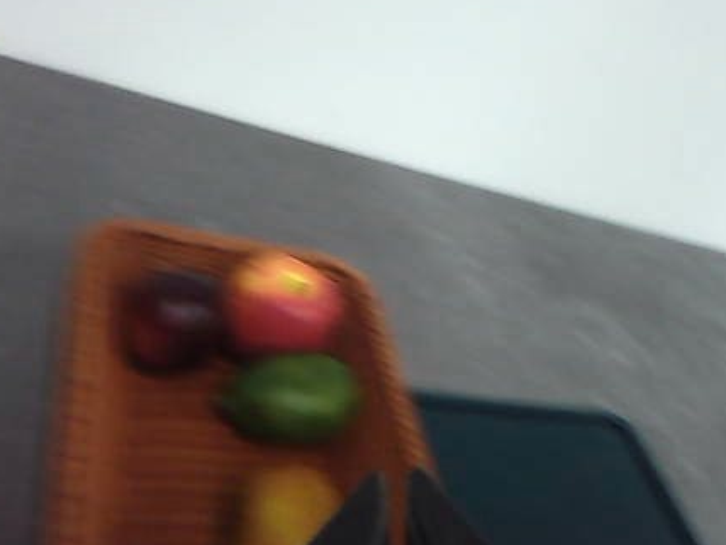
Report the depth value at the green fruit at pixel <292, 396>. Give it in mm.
Around 444 mm
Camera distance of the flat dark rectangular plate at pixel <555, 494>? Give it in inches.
Around 21.5 in
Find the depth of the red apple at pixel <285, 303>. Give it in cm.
Around 47.7 cm
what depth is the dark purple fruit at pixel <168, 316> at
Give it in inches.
Around 17.7 in
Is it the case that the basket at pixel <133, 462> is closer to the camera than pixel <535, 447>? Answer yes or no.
Yes
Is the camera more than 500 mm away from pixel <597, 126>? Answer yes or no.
Yes
